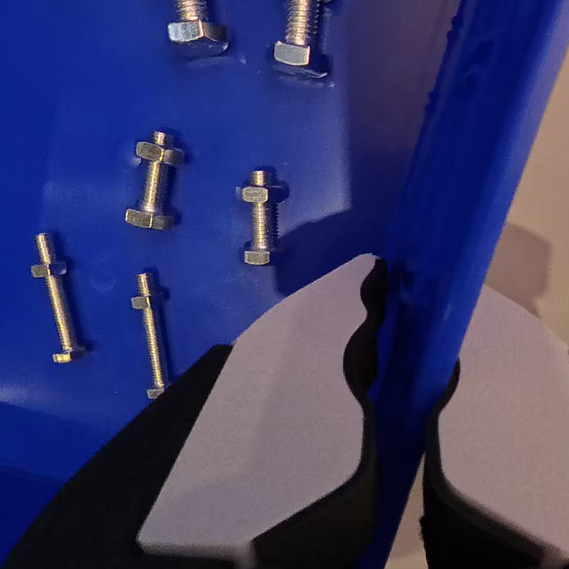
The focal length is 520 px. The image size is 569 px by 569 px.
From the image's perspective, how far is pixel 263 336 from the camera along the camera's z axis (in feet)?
0.33

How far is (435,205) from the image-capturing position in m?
0.11

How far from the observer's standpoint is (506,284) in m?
0.17

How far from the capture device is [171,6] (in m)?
0.18

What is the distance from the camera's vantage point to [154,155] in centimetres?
17.8

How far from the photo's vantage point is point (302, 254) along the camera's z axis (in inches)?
7.18
